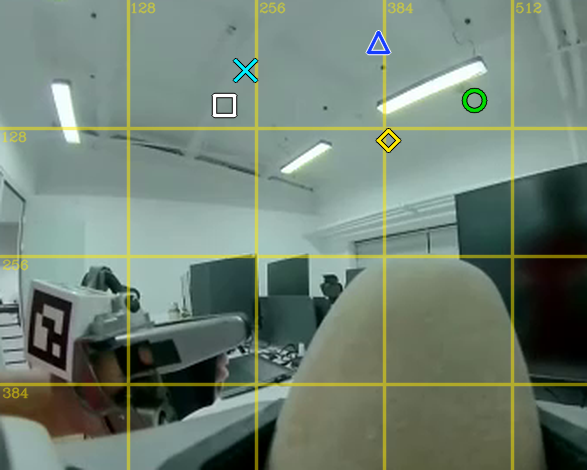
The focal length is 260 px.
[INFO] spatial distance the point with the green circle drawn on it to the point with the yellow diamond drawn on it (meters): 1.63
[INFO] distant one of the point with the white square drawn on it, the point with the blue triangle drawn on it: point with the white square drawn on it
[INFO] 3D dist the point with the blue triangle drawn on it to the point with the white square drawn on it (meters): 2.30
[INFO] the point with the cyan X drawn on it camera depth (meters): 3.16
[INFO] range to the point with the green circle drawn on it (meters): 2.75
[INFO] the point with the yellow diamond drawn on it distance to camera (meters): 4.23
